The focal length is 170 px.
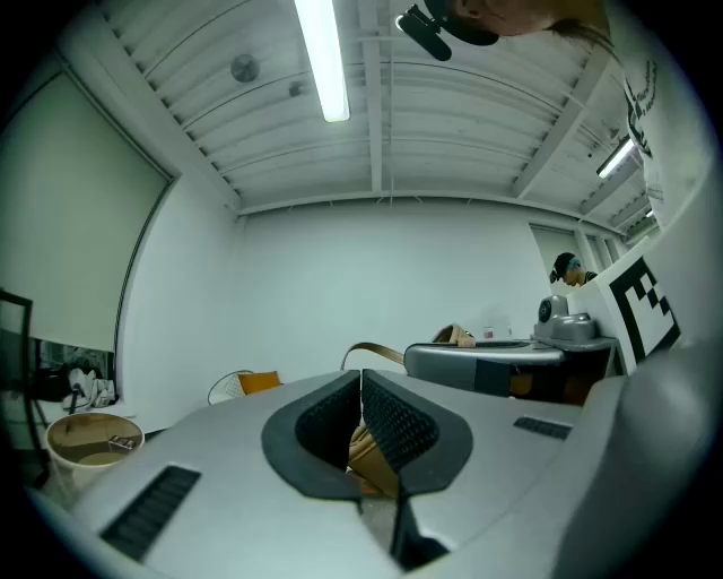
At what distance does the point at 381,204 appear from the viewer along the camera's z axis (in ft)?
6.52

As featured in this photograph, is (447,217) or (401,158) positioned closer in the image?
(401,158)

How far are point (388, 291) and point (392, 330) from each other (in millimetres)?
401

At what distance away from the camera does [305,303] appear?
1.73 m

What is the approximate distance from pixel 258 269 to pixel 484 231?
283.6 centimetres

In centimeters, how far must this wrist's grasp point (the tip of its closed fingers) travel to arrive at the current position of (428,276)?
178.5

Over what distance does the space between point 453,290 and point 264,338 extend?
6.833 feet

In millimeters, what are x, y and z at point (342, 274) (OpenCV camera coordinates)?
(-214, -156, 1796)

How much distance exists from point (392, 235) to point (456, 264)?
796 millimetres

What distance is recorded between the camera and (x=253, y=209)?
73.83 inches

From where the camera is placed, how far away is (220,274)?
1741 mm

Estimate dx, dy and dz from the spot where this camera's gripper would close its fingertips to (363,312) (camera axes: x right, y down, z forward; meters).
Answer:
(-0.007, 0.184, 1.576)

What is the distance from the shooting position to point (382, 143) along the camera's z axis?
1.36 meters

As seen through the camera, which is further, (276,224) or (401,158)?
(276,224)

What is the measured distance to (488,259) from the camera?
1.76 m

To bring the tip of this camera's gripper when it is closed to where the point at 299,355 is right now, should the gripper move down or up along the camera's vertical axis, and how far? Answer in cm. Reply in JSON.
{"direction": "down", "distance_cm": 62.0}

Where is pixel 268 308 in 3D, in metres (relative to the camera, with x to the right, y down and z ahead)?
(-1.039, 0.212, 1.727)

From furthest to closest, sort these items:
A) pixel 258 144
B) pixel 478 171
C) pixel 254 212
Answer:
pixel 254 212 → pixel 478 171 → pixel 258 144

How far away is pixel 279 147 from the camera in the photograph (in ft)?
4.34

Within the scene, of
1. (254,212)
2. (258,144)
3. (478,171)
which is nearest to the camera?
(258,144)

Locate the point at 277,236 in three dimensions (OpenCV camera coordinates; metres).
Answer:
(-1.062, -0.645, 1.941)

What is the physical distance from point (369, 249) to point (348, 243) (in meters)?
0.25

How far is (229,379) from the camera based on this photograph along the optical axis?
57.47 inches

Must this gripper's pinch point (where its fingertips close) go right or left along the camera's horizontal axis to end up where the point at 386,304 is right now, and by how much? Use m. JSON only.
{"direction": "right", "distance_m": 0.231}

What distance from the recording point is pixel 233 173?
148.8 centimetres

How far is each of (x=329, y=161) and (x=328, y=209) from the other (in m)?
0.59

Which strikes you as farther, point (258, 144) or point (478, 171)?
point (478, 171)
